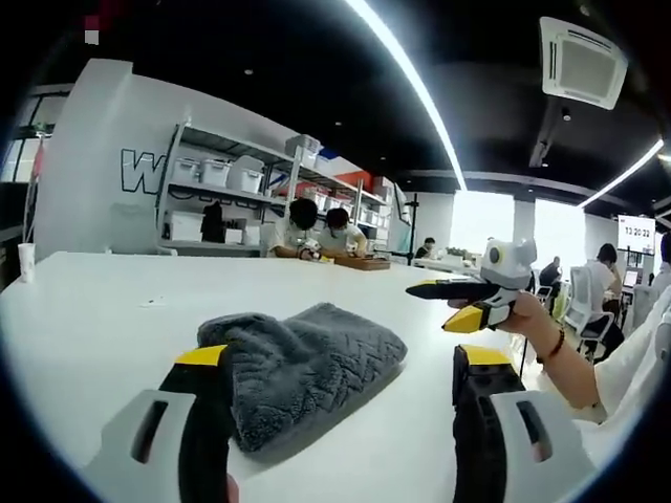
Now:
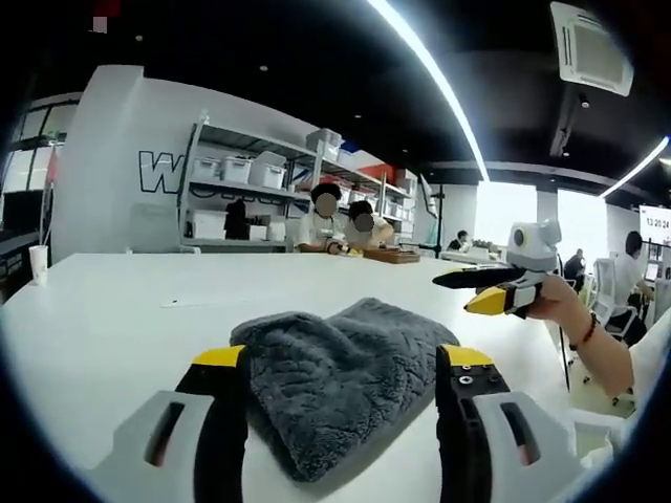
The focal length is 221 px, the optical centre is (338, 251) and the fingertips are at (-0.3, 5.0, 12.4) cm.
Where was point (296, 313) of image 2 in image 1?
[253, 314]
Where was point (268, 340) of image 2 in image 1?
[228, 335]
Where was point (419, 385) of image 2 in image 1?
[356, 380]
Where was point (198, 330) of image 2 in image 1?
[172, 329]
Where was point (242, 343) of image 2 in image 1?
[207, 337]
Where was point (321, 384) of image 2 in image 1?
[268, 373]
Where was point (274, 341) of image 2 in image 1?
[233, 336]
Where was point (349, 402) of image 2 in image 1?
[286, 388]
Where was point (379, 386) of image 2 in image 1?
[314, 377]
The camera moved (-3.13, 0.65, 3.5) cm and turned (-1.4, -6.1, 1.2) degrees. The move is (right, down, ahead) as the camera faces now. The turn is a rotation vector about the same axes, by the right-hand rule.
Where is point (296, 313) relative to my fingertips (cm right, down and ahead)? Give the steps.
Match in image 1: (253, 314)
Lens distortion: too large to triangulate
Depth ≈ 23.5 cm
Right of the camera ≈ -4.7 cm
Down from the camera ≈ 6.9 cm
From the fingertips = (right, down, depth) - fingertips = (-4.7, 6.9, 23.5) - (-0.3, 5.0, 12.4) = (-4.4, 1.9, 11.1) cm
If I closed now, would that point be between the fingertips? no
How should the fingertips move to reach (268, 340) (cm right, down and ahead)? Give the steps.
Match in image 1: (228, 335)
Lens distortion: too large to triangulate
Depth ≈ 19.6 cm
Right of the camera ≈ -6.8 cm
Down from the camera ≈ 8.7 cm
From the fingertips = (right, down, depth) - fingertips = (-6.8, 8.7, 19.6) - (-0.3, 5.0, 12.4) = (-6.5, 3.7, 7.2) cm
If I closed now, would that point be between the fingertips? no
